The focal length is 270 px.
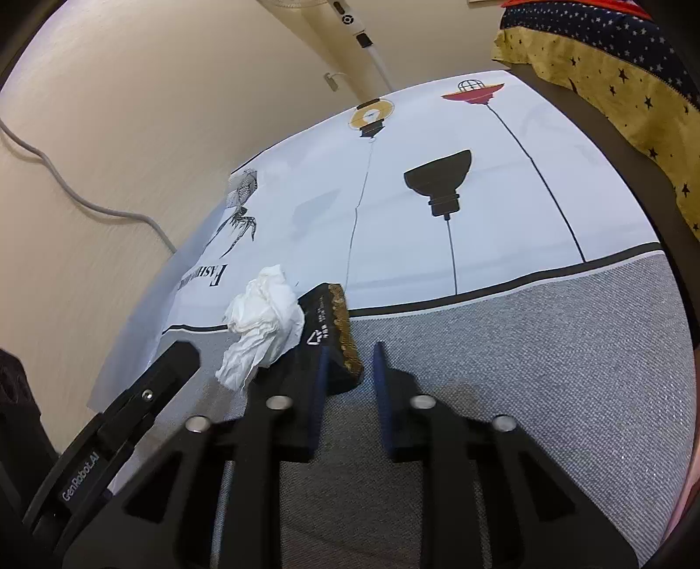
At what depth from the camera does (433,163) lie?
0.184 meters

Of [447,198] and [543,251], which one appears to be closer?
[543,251]

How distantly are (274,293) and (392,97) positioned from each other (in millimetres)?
302

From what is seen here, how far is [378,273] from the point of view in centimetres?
15.4

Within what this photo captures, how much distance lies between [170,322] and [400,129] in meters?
0.352

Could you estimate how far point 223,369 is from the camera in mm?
128

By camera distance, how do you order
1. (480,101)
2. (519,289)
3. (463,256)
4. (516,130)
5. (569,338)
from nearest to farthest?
1. (569,338)
2. (519,289)
3. (463,256)
4. (516,130)
5. (480,101)

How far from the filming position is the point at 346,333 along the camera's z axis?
13.7 centimetres

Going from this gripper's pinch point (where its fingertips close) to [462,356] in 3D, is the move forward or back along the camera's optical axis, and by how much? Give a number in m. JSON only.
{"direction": "back", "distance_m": 0.026}

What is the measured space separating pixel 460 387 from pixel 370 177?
0.607 feet

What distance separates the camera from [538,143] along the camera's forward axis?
134mm

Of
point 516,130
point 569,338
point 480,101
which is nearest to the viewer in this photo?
point 569,338

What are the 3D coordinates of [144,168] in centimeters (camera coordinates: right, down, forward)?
(-30.7, -17.9, 28.5)

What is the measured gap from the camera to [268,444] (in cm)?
6.1

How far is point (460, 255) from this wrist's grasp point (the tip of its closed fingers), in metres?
0.077

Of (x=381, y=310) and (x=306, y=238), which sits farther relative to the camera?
(x=306, y=238)

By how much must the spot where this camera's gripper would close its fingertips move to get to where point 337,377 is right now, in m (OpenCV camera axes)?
(-0.007, 0.006, -0.007)

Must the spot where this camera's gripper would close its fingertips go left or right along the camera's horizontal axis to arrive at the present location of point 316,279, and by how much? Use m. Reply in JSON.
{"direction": "left", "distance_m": 0.023}

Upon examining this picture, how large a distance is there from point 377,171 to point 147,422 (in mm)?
240

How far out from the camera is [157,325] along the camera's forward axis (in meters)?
0.292

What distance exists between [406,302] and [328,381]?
55 millimetres

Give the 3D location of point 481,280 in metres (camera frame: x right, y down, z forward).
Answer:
(0.062, -0.003, 0.116)

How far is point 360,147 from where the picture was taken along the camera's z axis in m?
0.267

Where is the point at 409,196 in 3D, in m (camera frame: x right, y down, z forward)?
(0.042, -0.064, 0.178)

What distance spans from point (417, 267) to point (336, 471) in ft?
0.364

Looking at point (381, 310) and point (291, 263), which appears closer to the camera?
point (381, 310)

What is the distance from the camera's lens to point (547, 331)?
0.086 meters
